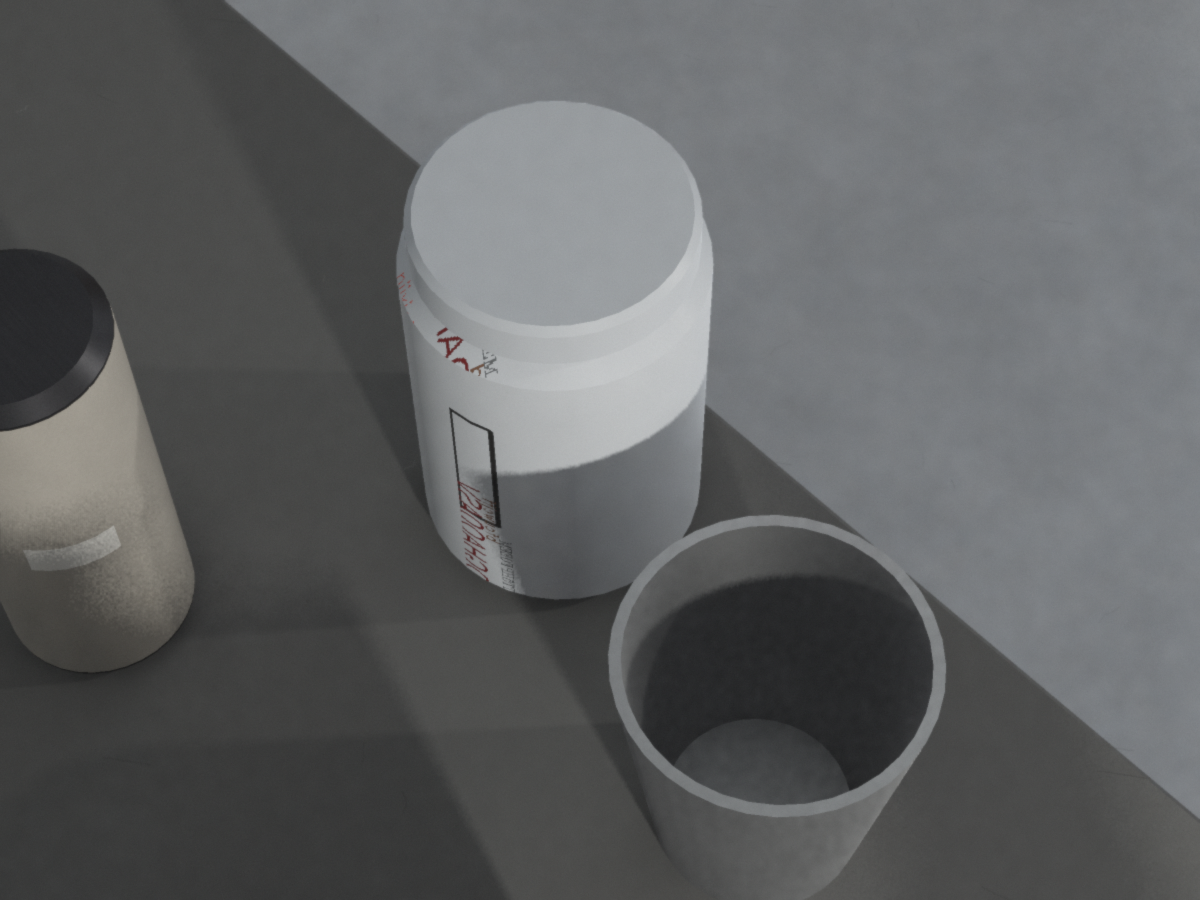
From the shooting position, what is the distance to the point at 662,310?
0.56 metres

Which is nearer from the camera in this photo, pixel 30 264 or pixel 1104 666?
pixel 30 264

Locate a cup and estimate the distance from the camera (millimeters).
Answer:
(772, 699), 624 millimeters

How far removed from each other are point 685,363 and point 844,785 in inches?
5.04

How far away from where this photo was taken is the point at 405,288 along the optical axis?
0.57 meters

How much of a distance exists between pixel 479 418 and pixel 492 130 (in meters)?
0.07

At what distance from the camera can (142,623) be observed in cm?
62.8

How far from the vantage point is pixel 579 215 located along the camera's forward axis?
56.3cm

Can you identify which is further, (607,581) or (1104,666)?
(1104,666)

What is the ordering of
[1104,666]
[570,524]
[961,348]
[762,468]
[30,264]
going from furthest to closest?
1. [961,348]
2. [1104,666]
3. [762,468]
4. [570,524]
5. [30,264]

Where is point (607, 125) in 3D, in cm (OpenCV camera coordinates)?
(0.2, -8.2, 57.8)

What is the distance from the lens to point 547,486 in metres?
0.60

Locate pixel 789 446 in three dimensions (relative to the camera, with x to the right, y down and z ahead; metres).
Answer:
(0.119, -0.002, 1.433)

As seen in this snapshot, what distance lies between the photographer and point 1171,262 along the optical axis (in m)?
1.51

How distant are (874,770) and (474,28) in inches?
43.60

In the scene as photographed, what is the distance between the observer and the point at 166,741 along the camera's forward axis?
2.078 ft

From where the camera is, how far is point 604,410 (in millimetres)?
571

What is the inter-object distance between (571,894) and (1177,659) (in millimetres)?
821
